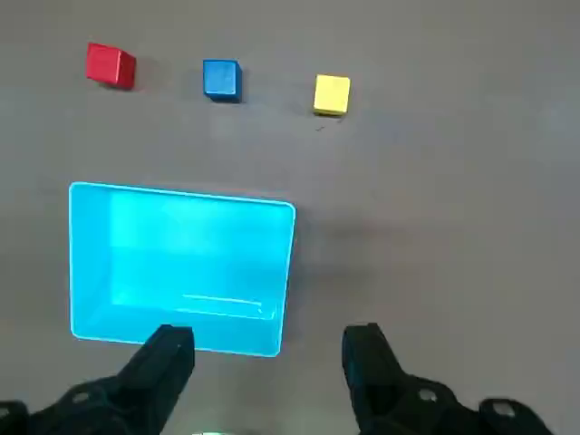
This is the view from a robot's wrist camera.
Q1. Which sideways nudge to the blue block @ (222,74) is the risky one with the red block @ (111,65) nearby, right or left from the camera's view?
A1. left

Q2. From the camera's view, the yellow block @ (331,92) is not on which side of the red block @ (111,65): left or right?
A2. left

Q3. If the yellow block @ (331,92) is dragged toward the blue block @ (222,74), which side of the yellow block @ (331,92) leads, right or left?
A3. left

